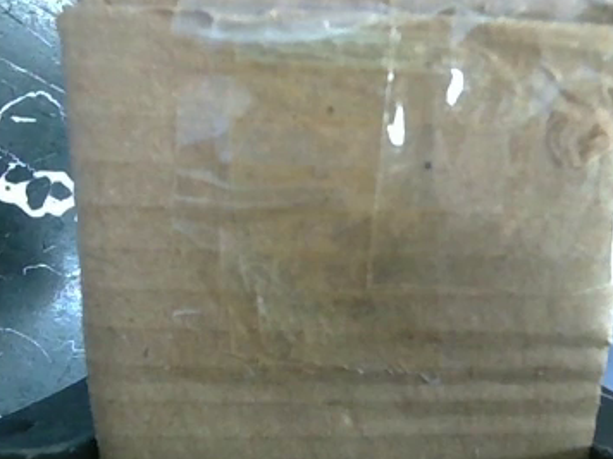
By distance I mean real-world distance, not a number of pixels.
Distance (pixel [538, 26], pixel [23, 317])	31 cm
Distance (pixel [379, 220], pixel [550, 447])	3 cm
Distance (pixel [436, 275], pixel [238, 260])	2 cm
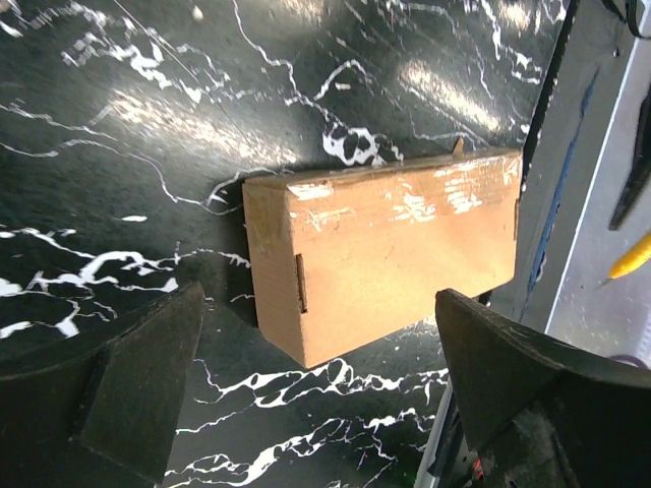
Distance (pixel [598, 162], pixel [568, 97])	10 cm
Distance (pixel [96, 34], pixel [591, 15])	42 cm
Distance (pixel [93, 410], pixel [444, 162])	21 cm
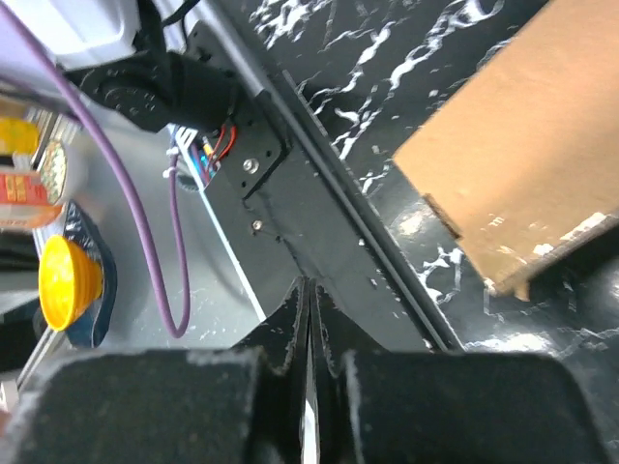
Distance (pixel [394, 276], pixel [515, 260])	10 cm
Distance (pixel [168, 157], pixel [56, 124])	39 cm
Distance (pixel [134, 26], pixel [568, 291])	30 cm
